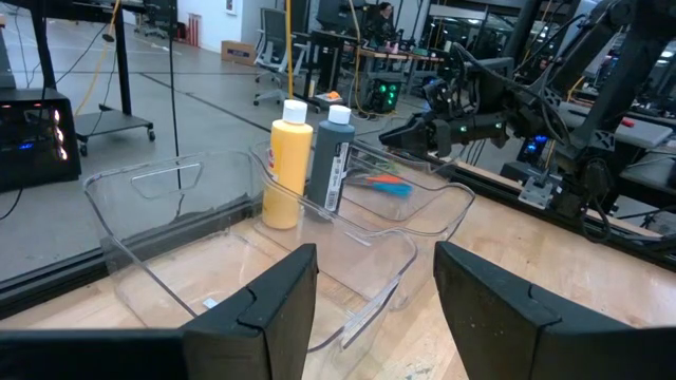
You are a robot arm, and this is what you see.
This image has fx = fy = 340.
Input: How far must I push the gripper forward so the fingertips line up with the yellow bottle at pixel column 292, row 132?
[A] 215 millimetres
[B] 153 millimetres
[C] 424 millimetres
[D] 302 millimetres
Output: [D] 302 millimetres
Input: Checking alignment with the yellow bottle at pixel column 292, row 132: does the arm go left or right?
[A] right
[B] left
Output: [B] left
